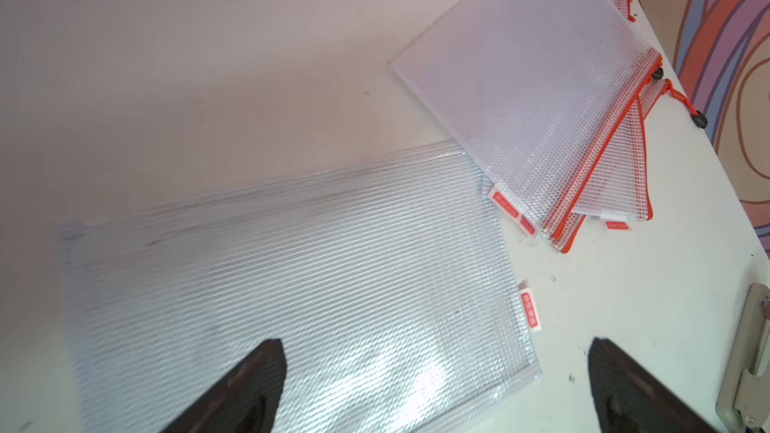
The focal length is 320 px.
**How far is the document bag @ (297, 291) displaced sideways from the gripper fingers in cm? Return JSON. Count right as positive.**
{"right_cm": -8.0}

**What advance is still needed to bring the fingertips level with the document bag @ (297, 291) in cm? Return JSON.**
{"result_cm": 7.7}

